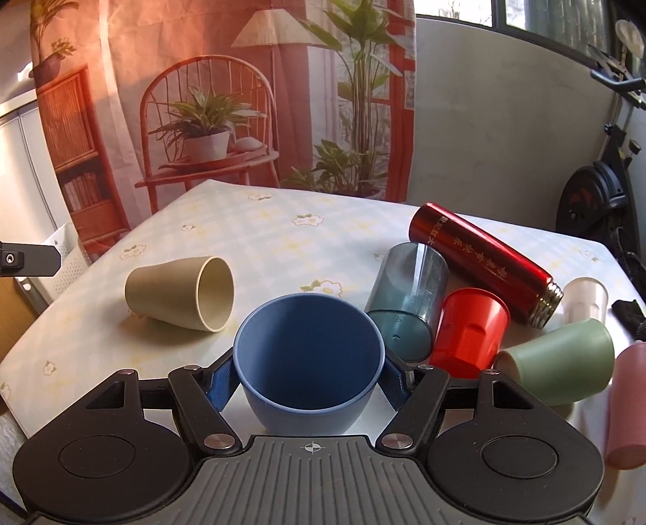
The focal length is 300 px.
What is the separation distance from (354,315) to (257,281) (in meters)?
0.227

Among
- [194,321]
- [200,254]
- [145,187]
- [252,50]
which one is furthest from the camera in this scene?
[145,187]

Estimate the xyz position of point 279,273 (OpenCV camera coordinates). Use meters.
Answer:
(-0.036, -0.011, 0.357)

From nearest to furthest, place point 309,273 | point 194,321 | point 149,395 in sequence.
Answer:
point 149,395 → point 194,321 → point 309,273

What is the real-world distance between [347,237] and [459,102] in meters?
1.103

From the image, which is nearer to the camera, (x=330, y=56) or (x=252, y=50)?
(x=252, y=50)

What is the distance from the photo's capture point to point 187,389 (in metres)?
0.079

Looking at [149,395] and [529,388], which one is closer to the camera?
[149,395]

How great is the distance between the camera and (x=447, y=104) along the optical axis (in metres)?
1.039

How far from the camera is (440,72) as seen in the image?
95.3 centimetres

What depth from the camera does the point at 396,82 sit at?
82.5cm

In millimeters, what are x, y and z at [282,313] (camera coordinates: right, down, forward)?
(-13, 15, 142)

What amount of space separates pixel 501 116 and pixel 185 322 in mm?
1416

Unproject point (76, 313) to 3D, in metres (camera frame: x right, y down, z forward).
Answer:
(-0.308, 0.041, 0.310)

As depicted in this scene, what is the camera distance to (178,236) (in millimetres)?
437

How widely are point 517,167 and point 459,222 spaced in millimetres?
1198

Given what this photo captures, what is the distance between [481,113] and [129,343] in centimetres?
142.9

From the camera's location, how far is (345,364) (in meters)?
0.146

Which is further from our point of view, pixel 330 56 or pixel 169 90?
pixel 330 56

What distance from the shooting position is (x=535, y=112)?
35.17 inches

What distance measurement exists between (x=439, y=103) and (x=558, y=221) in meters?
0.758

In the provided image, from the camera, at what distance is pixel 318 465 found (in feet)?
0.168

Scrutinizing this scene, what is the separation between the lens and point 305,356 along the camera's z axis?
0.508 ft
